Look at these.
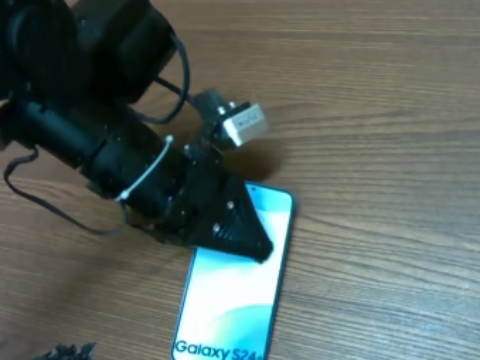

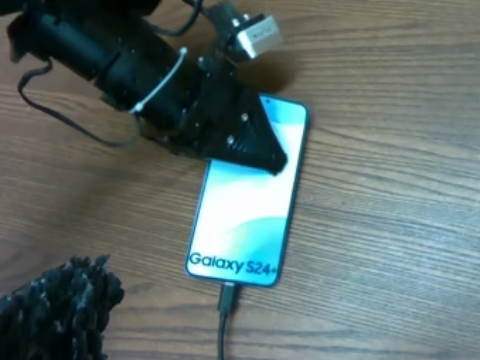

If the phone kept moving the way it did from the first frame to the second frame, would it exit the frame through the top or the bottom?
the top
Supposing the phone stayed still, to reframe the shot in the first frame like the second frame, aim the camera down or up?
down
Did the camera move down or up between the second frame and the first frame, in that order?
up
